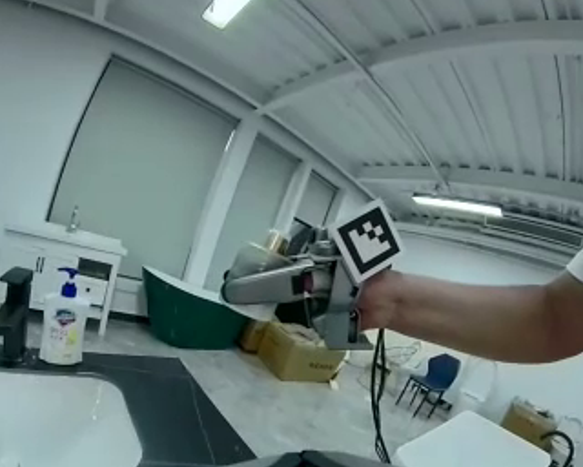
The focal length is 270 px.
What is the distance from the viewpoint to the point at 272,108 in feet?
10.516

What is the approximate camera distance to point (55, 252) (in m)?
1.861

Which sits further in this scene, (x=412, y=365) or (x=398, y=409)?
(x=412, y=365)

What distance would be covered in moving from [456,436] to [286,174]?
3.584 meters

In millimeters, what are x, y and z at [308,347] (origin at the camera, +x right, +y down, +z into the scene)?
(183, 1154, 2641)

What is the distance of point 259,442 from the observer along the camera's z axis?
138.8cm

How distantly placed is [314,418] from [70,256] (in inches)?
97.67

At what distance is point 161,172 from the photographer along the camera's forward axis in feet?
9.738

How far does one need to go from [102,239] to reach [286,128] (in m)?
2.577

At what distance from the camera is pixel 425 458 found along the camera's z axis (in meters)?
0.868

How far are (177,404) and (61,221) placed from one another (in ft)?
9.377

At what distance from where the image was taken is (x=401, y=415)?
8.446 ft

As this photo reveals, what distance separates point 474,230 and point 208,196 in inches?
149.41

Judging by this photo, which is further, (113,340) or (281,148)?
(281,148)

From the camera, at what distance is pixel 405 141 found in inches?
125.04

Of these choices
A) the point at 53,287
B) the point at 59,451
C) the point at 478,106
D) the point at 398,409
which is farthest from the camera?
the point at 398,409

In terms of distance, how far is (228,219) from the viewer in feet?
11.527

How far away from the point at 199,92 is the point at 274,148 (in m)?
1.191

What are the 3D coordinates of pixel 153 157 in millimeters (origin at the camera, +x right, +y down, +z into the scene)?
(-1459, -879, 2911)

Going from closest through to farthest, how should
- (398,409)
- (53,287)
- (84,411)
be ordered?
(84,411) < (53,287) < (398,409)

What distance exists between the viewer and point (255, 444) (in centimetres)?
135.4

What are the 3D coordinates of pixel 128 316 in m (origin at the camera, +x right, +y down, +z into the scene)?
(-1.798, 0.812, 2.648)

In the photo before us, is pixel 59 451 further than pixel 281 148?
No
